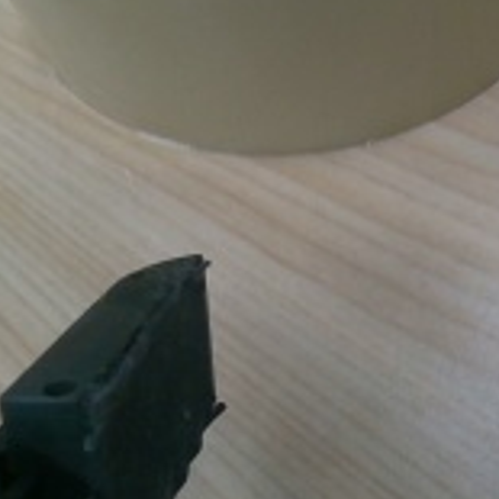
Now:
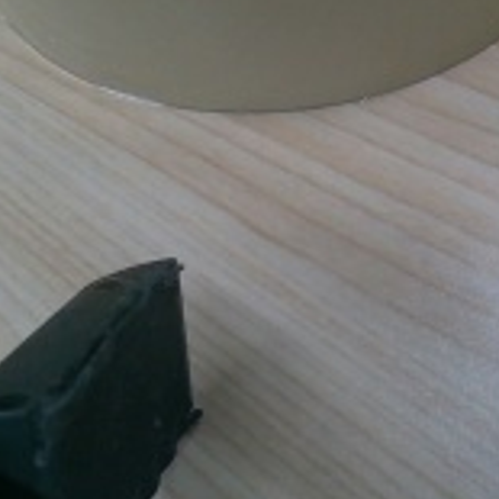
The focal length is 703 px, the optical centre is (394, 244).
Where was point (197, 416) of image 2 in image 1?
[221, 410]
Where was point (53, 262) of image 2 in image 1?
[100, 285]
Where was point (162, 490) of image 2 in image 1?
[193, 478]
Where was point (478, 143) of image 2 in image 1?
[467, 181]
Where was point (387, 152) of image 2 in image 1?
[389, 189]
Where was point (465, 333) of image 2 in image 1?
[455, 346]
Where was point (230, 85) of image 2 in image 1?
[252, 131]
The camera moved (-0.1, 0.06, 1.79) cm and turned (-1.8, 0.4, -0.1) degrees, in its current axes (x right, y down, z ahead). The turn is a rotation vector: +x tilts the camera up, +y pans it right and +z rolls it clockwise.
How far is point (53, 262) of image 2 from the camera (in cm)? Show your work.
Same point in image 1: (100, 285)
Lens distortion: small
Without the rotation = (100, 285) rotated by (1.8, -0.4, 0.1) degrees = (95, 262)
Parallax in x = 95 − 53 = 42 px
Pixels from centre = 95 − 394 = -299 px
Depth = (focal length × move right − pixels from centre × move ahead) / parallax = (703 × (-0.1) − (-299) × 1.79) / 42 = (-70.3 − (-535.21)) / 42 = 464.91 / 42 = 11.1 cm
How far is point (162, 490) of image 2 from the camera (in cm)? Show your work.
Same point in image 1: (193, 478)
Lens distortion: small
Without the rotation = (193, 478) rotated by (1.8, -0.4, 0.1) degrees = (189, 454)
Parallax in y = 454 − 490 = -36 px
Pixels from centre = 454 − 244 = 210 px
Depth = (focal length × move down − pixels from centre × move ahead) / parallax = (703 × 0.06 − 210 × 1.79) / (-36) = (42.18 − 375.9) / (-36) = -333.72 / (-36) = 9.3 cm
